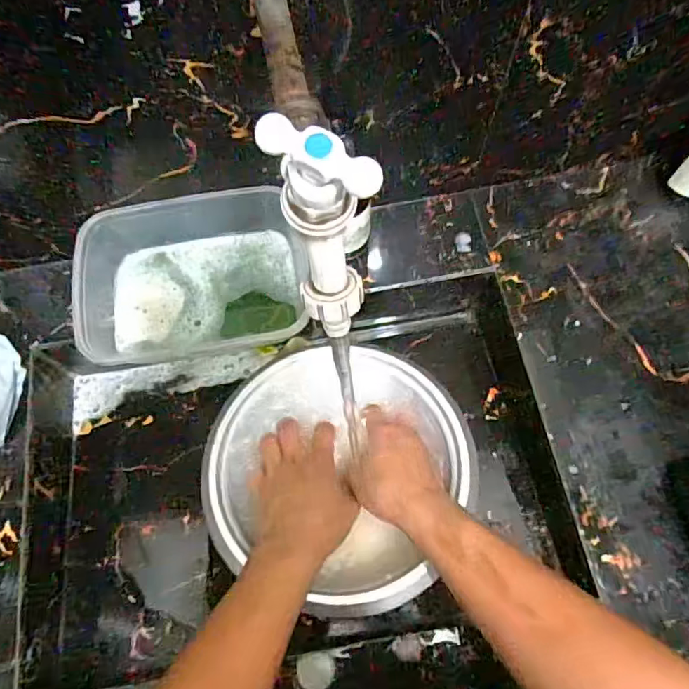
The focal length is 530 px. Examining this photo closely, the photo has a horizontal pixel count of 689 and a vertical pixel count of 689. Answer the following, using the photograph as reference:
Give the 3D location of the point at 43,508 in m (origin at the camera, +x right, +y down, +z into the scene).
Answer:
(-0.326, 0.177, 0.567)

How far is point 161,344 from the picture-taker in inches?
22.27

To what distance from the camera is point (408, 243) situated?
62.0cm

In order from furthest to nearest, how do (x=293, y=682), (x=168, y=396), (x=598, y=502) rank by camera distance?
(x=168, y=396), (x=598, y=502), (x=293, y=682)

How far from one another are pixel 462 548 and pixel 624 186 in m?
0.47

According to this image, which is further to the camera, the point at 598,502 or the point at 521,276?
the point at 521,276

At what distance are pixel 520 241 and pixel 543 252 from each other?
0.093 ft

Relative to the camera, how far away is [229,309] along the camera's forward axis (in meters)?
0.58

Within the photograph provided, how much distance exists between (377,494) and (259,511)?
119 millimetres

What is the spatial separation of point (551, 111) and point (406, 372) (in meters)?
0.30

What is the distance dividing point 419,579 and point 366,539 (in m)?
0.09

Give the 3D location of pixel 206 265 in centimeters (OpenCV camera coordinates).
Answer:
(-15.8, -9.1, 59.7)

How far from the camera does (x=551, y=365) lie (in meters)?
0.57

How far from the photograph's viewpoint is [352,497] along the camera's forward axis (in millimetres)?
493

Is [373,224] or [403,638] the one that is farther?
[373,224]

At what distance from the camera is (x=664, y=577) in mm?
497

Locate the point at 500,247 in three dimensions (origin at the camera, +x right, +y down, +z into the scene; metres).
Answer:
(0.179, -0.112, 0.609)

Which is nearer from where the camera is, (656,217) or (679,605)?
(679,605)

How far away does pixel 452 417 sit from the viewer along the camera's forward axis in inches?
20.42

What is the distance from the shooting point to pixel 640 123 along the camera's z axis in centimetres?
57.6

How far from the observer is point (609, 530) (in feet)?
1.68

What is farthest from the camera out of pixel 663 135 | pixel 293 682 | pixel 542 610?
pixel 663 135

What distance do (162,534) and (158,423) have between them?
5.36 inches
